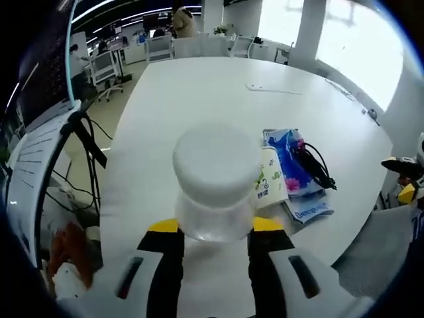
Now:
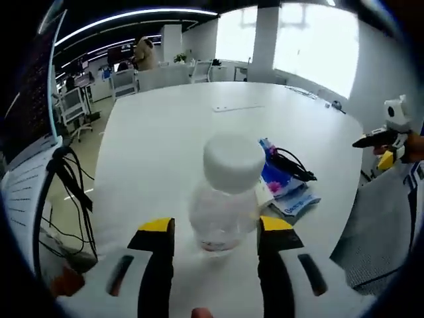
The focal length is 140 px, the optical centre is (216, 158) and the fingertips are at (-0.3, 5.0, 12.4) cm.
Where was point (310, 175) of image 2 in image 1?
[331, 182]
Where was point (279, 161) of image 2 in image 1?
[304, 157]
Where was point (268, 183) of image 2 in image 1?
[287, 178]
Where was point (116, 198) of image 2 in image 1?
[128, 163]
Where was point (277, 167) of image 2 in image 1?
[300, 164]
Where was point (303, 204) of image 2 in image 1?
[315, 212]
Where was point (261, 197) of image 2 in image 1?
[274, 194]
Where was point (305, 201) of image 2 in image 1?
[318, 209]
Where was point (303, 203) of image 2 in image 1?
[316, 212]
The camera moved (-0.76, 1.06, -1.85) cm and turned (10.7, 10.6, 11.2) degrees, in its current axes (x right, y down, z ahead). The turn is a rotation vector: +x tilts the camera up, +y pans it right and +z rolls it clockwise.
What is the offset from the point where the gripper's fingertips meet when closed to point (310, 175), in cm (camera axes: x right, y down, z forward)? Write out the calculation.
Match in image 1: (331, 182)
Lens distortion: too large to triangulate
Depth by eye ≈ 23.8 cm
Right of the camera ≈ 19.2 cm
Down from the camera ≈ 3.5 cm
From the fingertips = (right, down, depth) − fingertips = (19.2, 3.5, 23.8) − (-0.3, 5.0, 12.4) = (19.5, -1.5, 11.4) cm
Between the fingers? no
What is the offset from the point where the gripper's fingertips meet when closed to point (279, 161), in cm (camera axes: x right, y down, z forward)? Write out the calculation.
Match in image 1: (304, 157)
Lens distortion: too large to triangulate
Depth by eye ≈ 25.5 cm
Right of the camera ≈ 12.3 cm
Down from the camera ≈ 0.6 cm
From the fingertips = (right, down, depth) − fingertips = (12.3, 0.6, 25.5) − (-0.3, 5.0, 12.4) = (12.6, -4.4, 13.1) cm
Between the fingers? no
